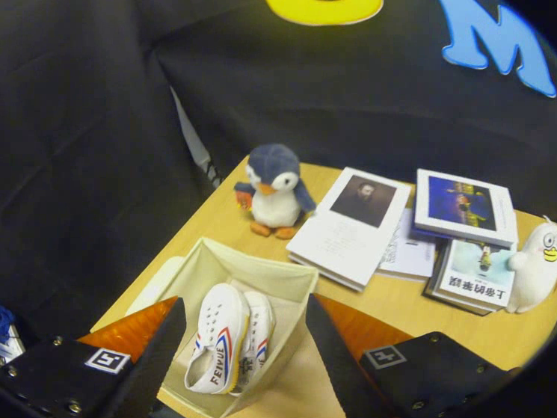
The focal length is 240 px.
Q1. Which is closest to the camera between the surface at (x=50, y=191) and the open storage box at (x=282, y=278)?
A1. The open storage box at (x=282, y=278).

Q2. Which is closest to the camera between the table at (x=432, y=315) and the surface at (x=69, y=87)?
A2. The table at (x=432, y=315).

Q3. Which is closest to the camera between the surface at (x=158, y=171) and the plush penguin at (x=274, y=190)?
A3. The plush penguin at (x=274, y=190).

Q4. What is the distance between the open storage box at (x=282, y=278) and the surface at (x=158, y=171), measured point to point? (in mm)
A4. 848 mm.

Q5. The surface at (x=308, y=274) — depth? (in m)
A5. 0.31 m.

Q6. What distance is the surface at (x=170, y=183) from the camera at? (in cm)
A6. 103 cm.

